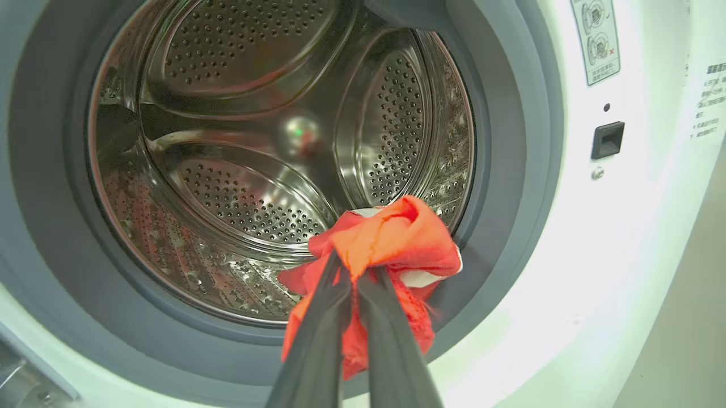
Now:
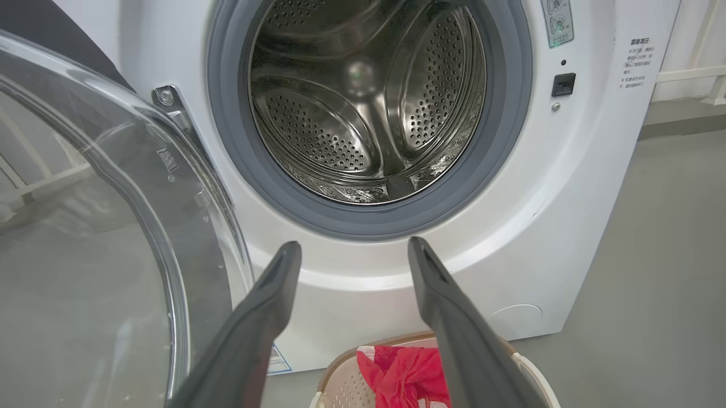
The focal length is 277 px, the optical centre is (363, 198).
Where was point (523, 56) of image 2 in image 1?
[551, 103]
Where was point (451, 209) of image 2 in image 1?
[455, 342]
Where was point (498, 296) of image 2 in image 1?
out of view
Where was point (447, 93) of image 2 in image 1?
[409, 142]
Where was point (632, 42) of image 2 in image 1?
[708, 70]
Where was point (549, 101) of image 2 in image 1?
[589, 166]
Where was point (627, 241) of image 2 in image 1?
hidden
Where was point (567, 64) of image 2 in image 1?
[612, 109]
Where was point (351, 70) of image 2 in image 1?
[289, 127]
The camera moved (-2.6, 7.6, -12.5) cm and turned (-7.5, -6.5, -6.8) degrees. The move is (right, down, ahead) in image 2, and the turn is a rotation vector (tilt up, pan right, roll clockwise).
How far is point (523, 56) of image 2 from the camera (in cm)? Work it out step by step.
Same point in image 1: (551, 103)
Lens distortion: small
Corrected for the turn = (551, 103) rotated by (7.5, 6.5, 6.8) degrees = (627, 78)
Shift in x = 627 - 523 = 104 px
Pixels from centre = 627 - 363 = 264 px
Depth = (focal length * move right - pixels from centre * move ahead) / shift = (277 * (-2.6) - 264 * (-12.5)) / 104 = (-720.2 - (-3300)) / 104 = 2579.8 / 104 = 24.8 cm
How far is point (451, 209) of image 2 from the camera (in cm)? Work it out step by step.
Same point in image 1: (455, 342)
Lens distortion: small
Corrected for the turn = (455, 342) rotated by (7.5, 6.5, 6.8) degrees = (469, 315)
Shift in y = 315 - 209 = 106 px
Pixels from centre = 315 - 198 = 117 px
Depth = (focal length * move down - pixels from centre * move ahead) / shift = (277 * 7.6 - 117 * (-12.5)) / 106 = (2105.2 - (-1462.5)) / 106 = 3567.7 / 106 = 33.7 cm
